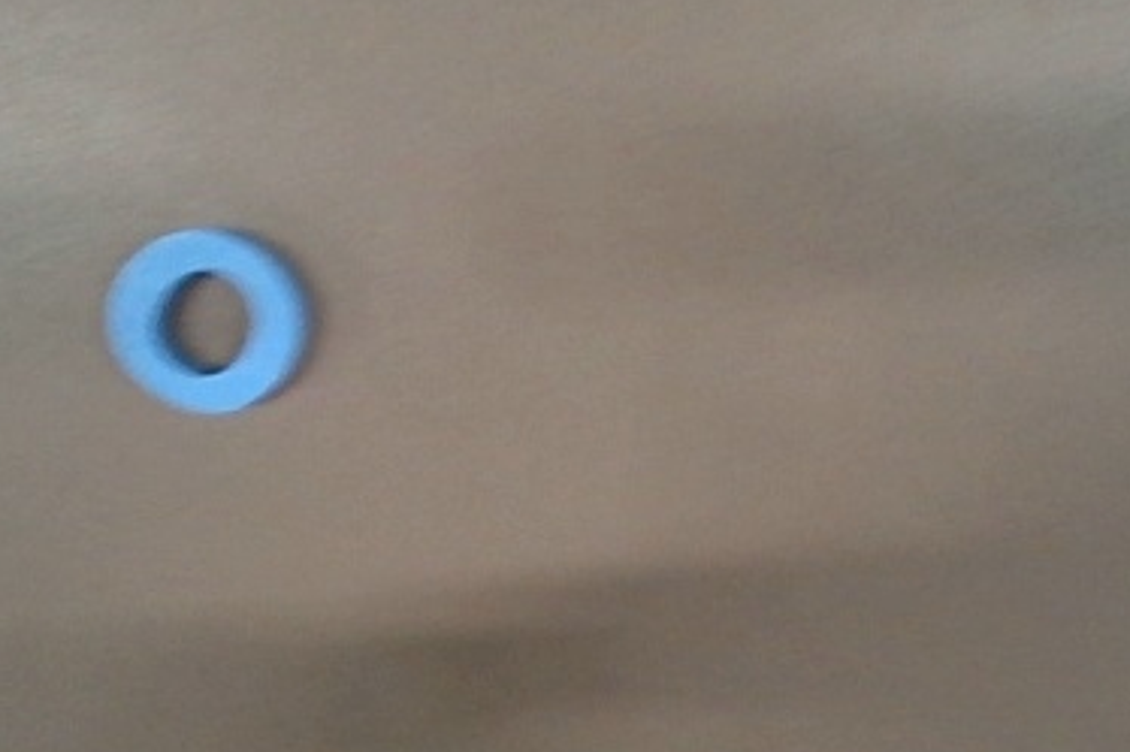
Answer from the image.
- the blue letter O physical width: 35 mm
